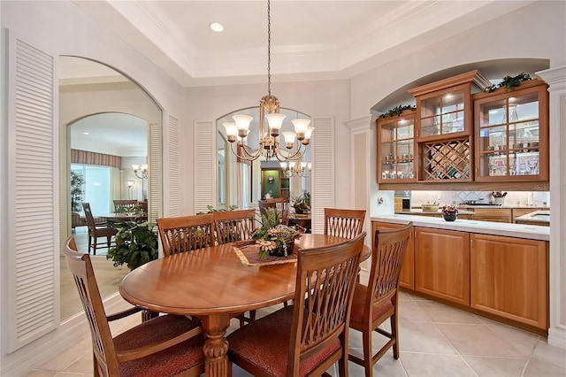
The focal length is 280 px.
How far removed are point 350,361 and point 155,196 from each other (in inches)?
126

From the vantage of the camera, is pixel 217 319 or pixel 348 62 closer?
pixel 217 319

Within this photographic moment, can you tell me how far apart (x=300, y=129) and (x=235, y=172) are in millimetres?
5259

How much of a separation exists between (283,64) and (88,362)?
377 centimetres

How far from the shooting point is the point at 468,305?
278 centimetres

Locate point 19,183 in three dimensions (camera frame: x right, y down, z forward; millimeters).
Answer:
(-1858, -34, 1960)

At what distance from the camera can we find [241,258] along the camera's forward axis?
201 centimetres

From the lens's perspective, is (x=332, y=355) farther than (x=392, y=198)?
No

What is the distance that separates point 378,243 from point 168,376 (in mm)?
1271

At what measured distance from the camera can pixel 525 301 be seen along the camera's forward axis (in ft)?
7.92

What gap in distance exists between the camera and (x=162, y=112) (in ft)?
12.8

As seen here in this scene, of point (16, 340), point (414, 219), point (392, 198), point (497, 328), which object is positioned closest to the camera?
point (16, 340)

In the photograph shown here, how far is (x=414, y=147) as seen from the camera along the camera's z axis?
3412 millimetres

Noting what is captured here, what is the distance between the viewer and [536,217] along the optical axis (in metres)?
3.90

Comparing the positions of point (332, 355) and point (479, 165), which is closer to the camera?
point (332, 355)

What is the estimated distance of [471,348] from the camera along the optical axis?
2.25 metres

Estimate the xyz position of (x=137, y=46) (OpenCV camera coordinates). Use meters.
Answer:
(-1.63, -1.59, 3.11)

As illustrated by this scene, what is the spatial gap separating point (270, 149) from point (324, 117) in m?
1.67

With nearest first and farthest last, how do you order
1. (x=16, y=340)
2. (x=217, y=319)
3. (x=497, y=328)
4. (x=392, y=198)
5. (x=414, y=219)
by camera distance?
(x=217, y=319)
(x=16, y=340)
(x=497, y=328)
(x=414, y=219)
(x=392, y=198)

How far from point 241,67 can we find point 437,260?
3447 millimetres

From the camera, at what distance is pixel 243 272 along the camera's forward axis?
1741mm

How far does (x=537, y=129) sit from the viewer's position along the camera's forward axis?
2.48m

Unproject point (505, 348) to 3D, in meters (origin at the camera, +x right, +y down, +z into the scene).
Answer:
(1.79, 1.29, 2.24)
